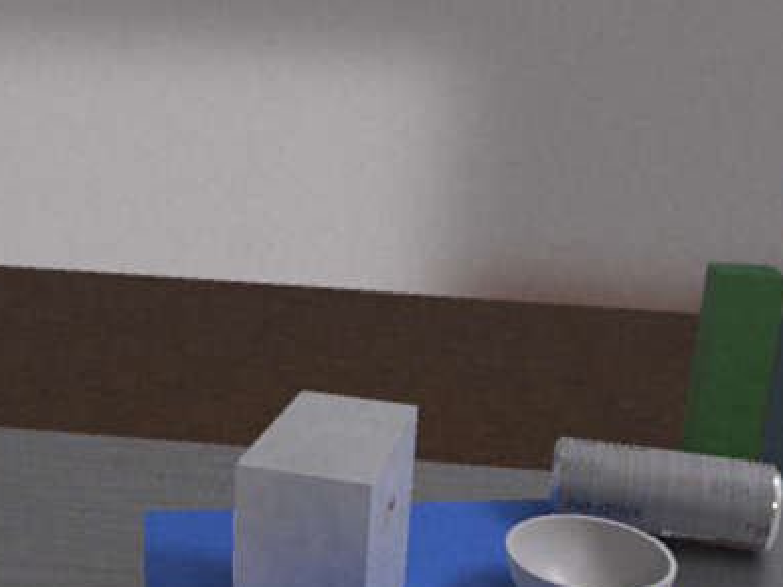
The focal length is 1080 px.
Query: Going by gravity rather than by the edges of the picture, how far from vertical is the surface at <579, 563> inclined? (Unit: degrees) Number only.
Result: 39
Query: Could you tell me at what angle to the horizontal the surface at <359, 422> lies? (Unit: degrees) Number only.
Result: 0
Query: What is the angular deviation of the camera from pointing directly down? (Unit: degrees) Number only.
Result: 76
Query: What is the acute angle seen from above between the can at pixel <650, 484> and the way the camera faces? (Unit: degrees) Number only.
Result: 81
